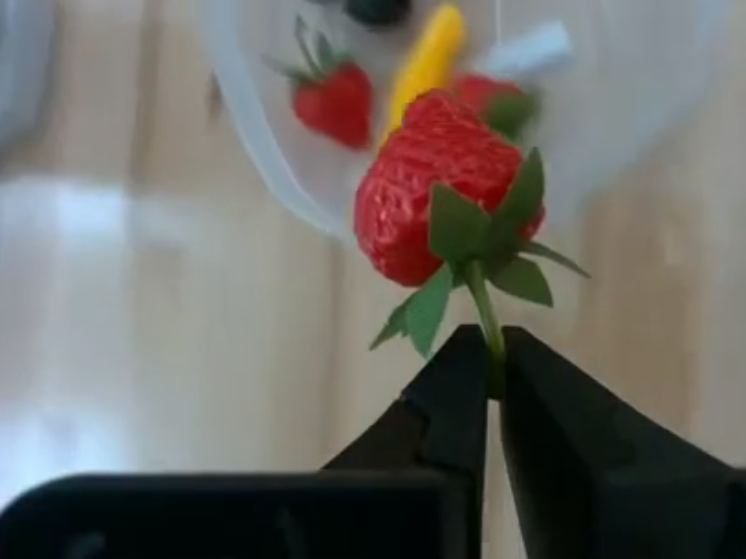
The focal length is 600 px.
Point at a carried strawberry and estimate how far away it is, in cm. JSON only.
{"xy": [449, 208], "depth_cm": 12.4}
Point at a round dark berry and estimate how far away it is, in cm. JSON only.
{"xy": [380, 6], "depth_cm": 25.6}
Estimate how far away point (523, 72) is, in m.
0.262
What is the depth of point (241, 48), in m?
0.297
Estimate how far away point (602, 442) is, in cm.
6.3
